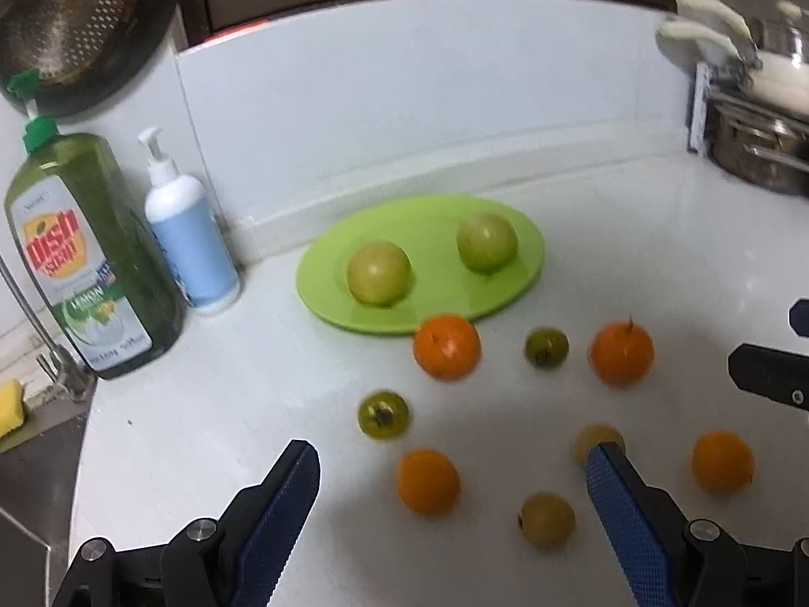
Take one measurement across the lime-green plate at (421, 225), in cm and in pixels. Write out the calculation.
Real span: about 21.7 cm
Opposite edges: (297, 291), (540, 235)
Span in pixels = sqrt((540 - 297)^2 + (291 - 235)^2) = 249 px
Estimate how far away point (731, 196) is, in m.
0.462
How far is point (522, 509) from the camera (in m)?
0.183
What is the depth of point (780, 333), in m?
0.268
